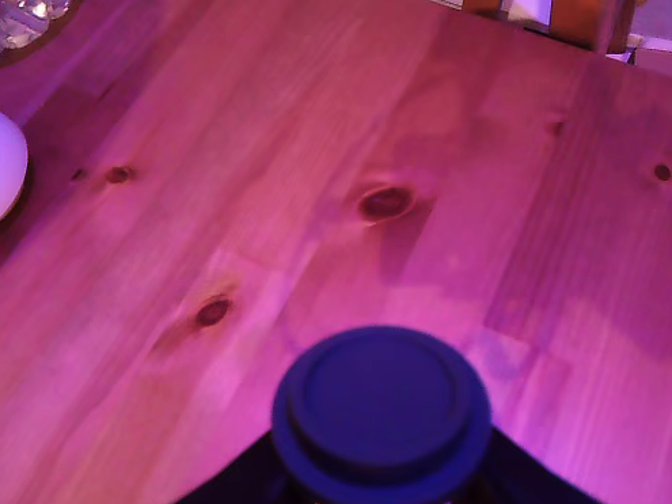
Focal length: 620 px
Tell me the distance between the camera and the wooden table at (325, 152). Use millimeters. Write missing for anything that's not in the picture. About 338 millimeters
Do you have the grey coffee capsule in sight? Nope
